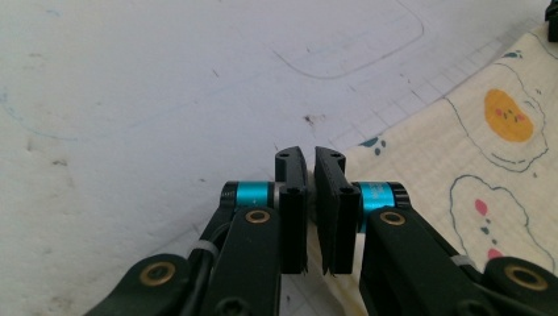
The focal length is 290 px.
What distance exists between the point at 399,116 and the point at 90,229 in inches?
6.55

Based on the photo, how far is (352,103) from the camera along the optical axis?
170 millimetres

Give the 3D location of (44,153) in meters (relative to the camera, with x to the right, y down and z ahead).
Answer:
(-0.097, -0.002, 0.117)

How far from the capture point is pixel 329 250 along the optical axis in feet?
0.270

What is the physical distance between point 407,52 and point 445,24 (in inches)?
2.86

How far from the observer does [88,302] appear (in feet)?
0.309

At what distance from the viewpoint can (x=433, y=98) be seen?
0.621 feet

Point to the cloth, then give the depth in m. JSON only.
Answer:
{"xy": [461, 171], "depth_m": 0.159}

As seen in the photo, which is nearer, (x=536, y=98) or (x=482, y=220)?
(x=482, y=220)

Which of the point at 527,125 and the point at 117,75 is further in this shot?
the point at 527,125

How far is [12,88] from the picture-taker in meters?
0.129

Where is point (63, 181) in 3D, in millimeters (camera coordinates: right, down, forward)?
(-86, 9, 112)

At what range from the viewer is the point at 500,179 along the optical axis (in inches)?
6.41

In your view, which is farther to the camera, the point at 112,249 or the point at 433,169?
the point at 433,169

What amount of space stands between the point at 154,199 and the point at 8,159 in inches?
2.32

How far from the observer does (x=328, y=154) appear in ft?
0.327

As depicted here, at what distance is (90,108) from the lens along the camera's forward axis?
5.19 inches

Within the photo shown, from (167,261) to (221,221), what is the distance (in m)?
0.021
